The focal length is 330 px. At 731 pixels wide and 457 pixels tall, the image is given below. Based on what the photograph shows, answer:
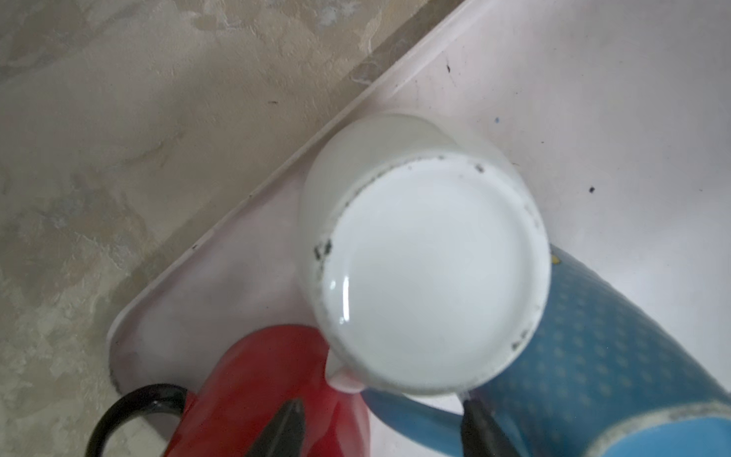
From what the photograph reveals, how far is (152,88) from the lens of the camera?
15.4 cm

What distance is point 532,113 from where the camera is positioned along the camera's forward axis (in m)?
0.150

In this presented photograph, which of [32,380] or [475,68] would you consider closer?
[475,68]

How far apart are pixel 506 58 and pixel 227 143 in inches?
5.35

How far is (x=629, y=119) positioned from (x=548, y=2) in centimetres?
6.7

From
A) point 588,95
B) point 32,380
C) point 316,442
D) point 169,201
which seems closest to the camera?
point 316,442

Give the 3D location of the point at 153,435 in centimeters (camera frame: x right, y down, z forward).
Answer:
(-11.8, 10.8, 20.6)

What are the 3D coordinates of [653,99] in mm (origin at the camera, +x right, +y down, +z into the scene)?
(140, -58, 148)

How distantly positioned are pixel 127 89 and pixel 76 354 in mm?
134

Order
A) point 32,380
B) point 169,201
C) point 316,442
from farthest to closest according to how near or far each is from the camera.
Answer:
point 32,380, point 169,201, point 316,442

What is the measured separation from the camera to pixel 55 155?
0.535 ft

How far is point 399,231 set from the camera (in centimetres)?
6.6

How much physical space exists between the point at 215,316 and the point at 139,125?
0.095 meters

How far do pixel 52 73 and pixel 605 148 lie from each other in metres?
0.261

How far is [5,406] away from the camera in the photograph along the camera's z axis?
0.201 meters

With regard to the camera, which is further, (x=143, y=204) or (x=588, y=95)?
(x=143, y=204)

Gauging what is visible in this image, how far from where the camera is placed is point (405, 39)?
14.3cm

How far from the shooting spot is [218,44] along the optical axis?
0.148 metres

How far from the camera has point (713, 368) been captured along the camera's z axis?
0.622 feet

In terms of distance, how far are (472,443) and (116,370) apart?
193mm

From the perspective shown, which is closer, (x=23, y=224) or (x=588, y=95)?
(x=588, y=95)

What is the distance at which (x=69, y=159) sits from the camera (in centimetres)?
16.4

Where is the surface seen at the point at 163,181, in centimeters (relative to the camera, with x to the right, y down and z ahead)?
(-9.7, -2.2, 16.6)
